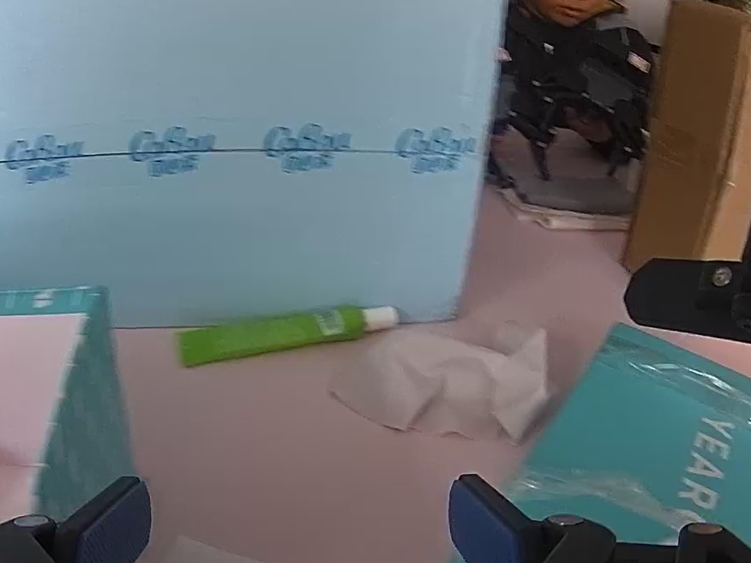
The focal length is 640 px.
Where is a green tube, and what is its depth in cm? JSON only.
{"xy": [284, 335], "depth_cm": 44.0}
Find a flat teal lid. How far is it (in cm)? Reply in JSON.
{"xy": [669, 476], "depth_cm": 30.1}
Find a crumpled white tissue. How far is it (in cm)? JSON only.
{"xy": [446, 386], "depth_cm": 40.1}
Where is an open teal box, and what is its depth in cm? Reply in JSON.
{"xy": [82, 399], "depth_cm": 23.6}
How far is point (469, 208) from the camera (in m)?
0.426
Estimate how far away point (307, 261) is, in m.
0.438
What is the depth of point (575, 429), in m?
0.333
